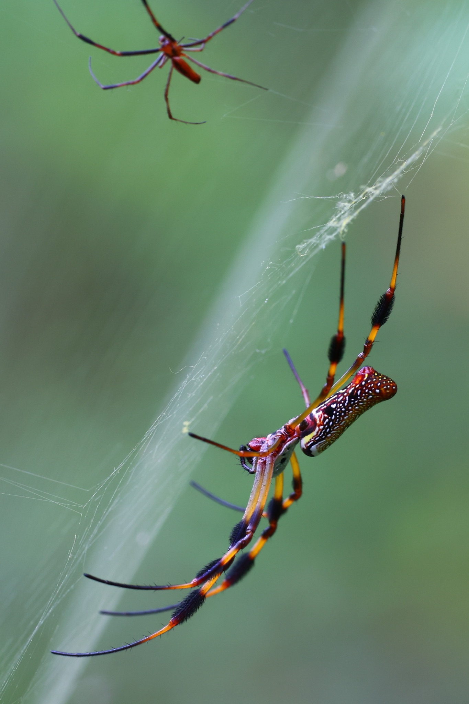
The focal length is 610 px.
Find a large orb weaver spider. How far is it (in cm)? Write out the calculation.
Location: (276, 460)
Edge pixels: (86, 657), (402, 196)
Size in the image = √((402 − 86)² + (657 − 196)²) = 559 px
Actual size ≈ 9.8 cm
Distance from the camera = focal length × actual size ÷ size in the image = 610 × 9.8 ÷ 559 = 10.7 cm
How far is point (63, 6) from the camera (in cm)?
13.5
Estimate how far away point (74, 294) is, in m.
0.151
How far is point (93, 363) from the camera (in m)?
0.145
